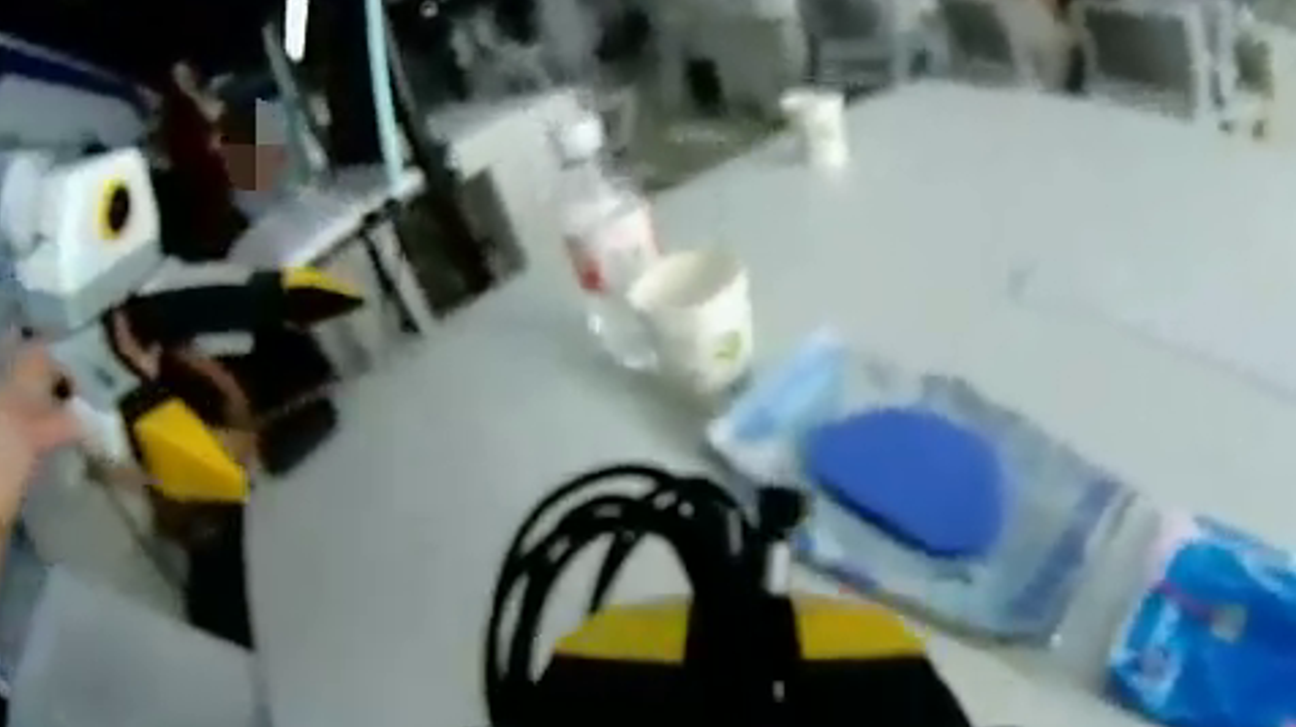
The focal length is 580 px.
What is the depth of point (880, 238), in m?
0.492
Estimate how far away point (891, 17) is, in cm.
241.6
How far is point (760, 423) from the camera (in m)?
0.319
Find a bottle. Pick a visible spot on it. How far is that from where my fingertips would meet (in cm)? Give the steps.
Where the fingertips would meet: at (780, 577), depth ≈ 12.8 cm
Bottle: at (603, 208), depth ≈ 34.4 cm
Forward = object depth - fingertip depth = 34.4 - 12.8 = 21.6 cm
Right of the fingertips ≈ -9.1 cm
Down from the fingertips ≈ -13.8 cm
Distance = √(forward² + right² + down²) = √(21.6² + (-9.1)² + (-13.8)²) = 27.2 cm
